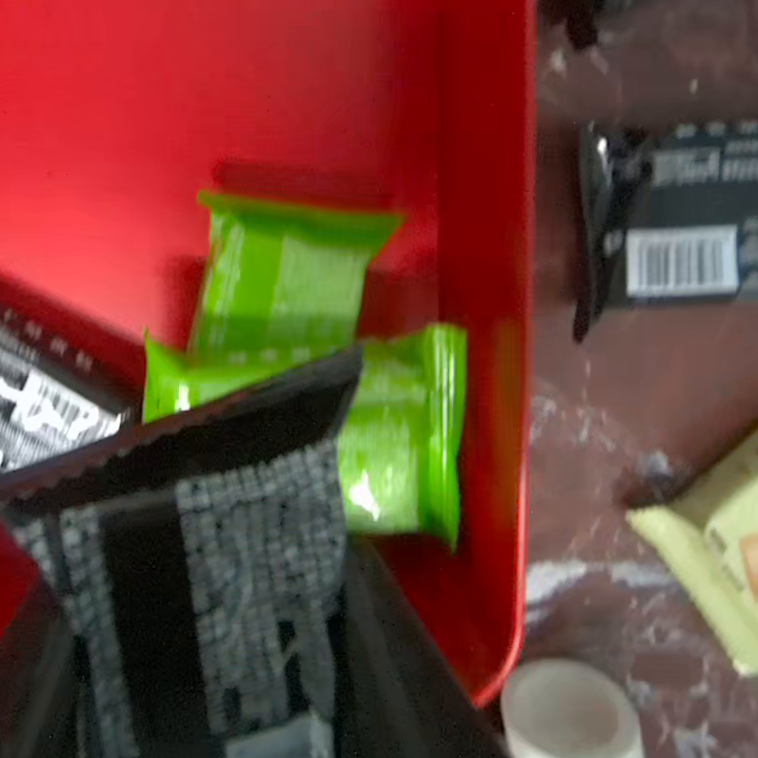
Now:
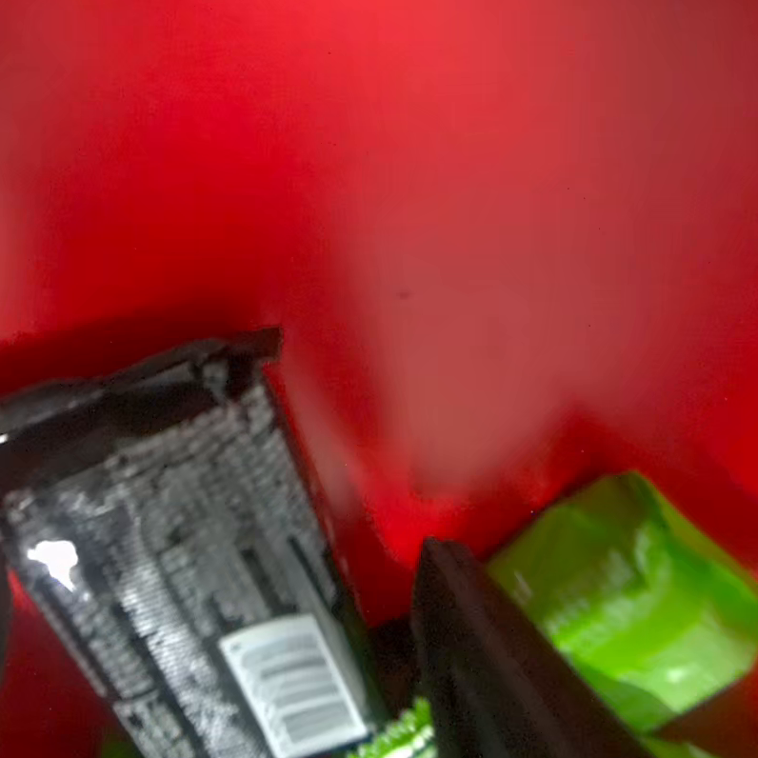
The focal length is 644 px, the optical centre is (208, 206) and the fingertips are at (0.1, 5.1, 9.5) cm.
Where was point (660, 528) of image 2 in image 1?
[222, 212]
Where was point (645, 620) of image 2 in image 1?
[242, 264]
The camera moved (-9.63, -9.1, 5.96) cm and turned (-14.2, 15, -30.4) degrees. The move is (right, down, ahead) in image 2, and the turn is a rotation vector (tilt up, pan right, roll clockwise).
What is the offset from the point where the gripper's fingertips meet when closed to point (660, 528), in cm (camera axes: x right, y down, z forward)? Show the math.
In image 1: (222, 212)
Lens distortion: small
Without the rotation = (222, 212) rotated by (14.2, -15, 30.4) degrees = (94, 15)
Disparity in x = 94 − 660 = -566 px
Pixels from centre = 94 − 208 = -114 px
Depth = (focal length × move right − pixels from centre × move ahead) / disparity = (644 × (-9.63) − (-114) × 5.96) / (-566) = (-6201.72 − (-679.44)) / (-566) = -5522.28 / (-566) = 9.8 cm
Right of the camera ≈ 6.9 cm
Down from the camera ≈ 4.6 cm
Offset = (right, down, depth) − fingertips = (6.9, 4.6, 9.8) − (0.1, 5.1, 9.5) = (6.8, -0.5, 0.3) cm
Is that point where the fingertips would close? no
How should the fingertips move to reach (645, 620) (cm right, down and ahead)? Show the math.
In image 1: (242, 264)
Lens distortion: small
Without the rotation = (242, 264) rotated by (14.2, -15, 30.4) degrees = (85, 74)
Disparity in x = 85 − 645 = -560 px
Pixels from centre = 85 − 208 = -123 px
Depth = (focal length × move right − pixels from centre × move ahead) / disparity = (644 × (-9.63) − (-123) × 5.96) / (-560) = (-6201.72 − (-733.08)) / (-560) = -5468.64 / (-560) = 9.8 cm
Right of the camera ≈ 6.7 cm
Down from the camera ≈ 5.9 cm
Offset = (right, down, depth) − fingertips = (6.7, 5.9, 9.8) − (0.1, 5.1, 9.5) = (6.6, 0.8, 0.3) cm
Is that point where the fingertips would close? no
